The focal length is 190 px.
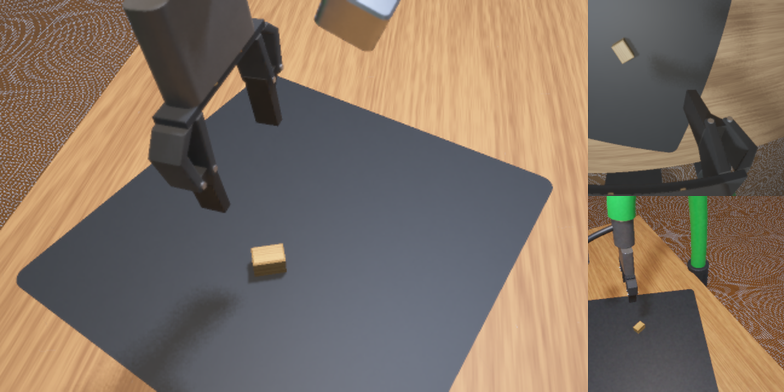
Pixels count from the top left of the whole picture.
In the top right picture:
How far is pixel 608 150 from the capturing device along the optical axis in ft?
1.287

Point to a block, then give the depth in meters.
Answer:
[622, 50], 0.270 meters

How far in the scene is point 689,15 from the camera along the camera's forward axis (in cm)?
28.8

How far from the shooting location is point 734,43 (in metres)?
0.330

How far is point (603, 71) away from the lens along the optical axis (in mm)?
300

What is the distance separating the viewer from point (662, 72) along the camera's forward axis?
0.325 meters

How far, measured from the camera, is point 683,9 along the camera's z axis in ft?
0.922

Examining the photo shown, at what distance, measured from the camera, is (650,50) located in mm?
302

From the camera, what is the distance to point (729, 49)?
1.096ft
